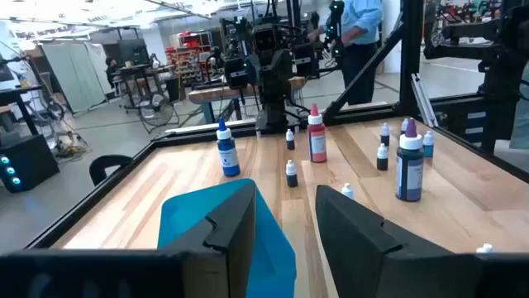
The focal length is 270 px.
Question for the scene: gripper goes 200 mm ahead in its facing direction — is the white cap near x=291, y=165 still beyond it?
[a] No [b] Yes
b

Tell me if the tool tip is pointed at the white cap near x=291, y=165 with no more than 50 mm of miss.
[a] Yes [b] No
b

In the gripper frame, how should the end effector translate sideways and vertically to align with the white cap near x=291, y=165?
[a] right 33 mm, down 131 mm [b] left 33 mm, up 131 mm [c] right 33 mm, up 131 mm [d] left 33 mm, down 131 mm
a

